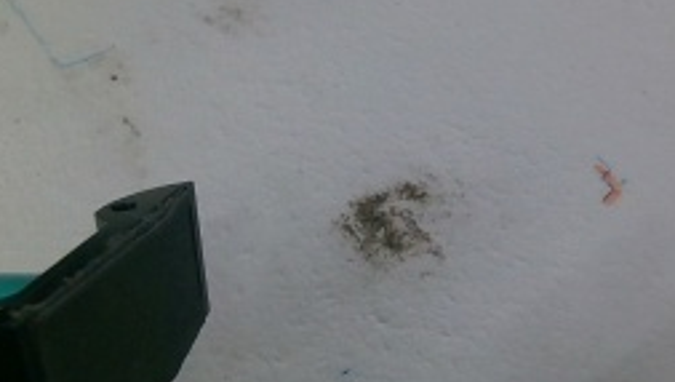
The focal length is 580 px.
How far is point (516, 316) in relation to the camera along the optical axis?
12.0cm

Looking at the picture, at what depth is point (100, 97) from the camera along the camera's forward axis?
0.147 m

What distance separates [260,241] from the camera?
128mm

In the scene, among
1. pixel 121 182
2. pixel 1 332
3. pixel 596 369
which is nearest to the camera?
pixel 1 332

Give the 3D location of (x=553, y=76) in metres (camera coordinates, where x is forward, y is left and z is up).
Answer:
(0.155, -0.060, 0.032)

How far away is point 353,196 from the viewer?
13.5 centimetres

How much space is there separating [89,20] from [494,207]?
0.377 feet

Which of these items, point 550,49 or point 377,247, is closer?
point 377,247

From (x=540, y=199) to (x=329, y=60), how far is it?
66 mm

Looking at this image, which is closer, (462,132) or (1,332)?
(1,332)

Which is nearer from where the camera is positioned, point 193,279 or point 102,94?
point 193,279

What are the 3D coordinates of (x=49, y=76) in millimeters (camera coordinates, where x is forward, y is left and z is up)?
(150, 69, 28)

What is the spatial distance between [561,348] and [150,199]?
85 mm

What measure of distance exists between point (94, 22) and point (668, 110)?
156 millimetres

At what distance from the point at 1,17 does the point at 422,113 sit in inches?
4.33

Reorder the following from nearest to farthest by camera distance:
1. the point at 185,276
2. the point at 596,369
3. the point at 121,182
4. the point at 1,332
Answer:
the point at 1,332 → the point at 185,276 → the point at 596,369 → the point at 121,182

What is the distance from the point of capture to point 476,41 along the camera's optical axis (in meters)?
0.160

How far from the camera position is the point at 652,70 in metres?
0.157

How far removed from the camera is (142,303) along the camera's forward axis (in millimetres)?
79

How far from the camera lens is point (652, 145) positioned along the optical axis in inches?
5.66

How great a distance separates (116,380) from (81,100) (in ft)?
0.303

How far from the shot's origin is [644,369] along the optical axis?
0.376 feet

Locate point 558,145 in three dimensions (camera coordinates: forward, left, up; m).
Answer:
(0.143, -0.057, 0.012)
